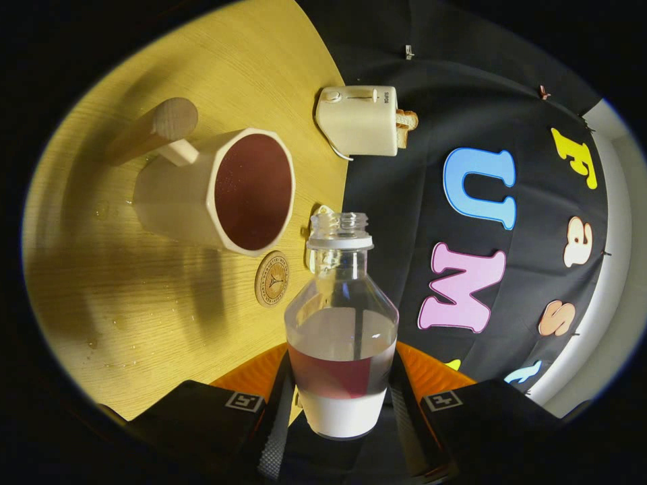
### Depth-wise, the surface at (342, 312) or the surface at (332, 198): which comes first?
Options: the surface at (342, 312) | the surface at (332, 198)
the surface at (342, 312)

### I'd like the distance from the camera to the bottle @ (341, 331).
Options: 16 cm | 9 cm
9 cm

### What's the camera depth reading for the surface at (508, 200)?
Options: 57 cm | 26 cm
57 cm

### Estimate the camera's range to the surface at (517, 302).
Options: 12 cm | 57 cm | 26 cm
57 cm

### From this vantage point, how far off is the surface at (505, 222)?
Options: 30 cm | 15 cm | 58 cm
58 cm

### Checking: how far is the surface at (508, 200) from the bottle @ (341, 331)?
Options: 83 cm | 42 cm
83 cm

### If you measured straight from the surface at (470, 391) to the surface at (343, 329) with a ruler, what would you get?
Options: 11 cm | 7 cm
7 cm

